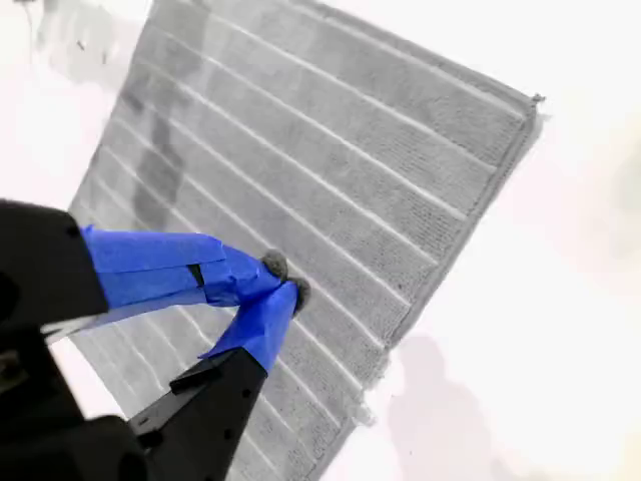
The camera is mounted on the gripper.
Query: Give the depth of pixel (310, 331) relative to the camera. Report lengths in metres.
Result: 0.247 metres
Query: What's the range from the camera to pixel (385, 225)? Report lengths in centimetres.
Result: 22.4 centimetres
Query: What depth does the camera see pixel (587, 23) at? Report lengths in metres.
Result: 0.178 metres
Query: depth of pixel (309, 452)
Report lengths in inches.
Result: 9.7 inches
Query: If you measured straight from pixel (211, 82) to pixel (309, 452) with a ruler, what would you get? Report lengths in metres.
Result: 0.230 metres
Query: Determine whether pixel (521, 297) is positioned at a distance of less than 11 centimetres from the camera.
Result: no
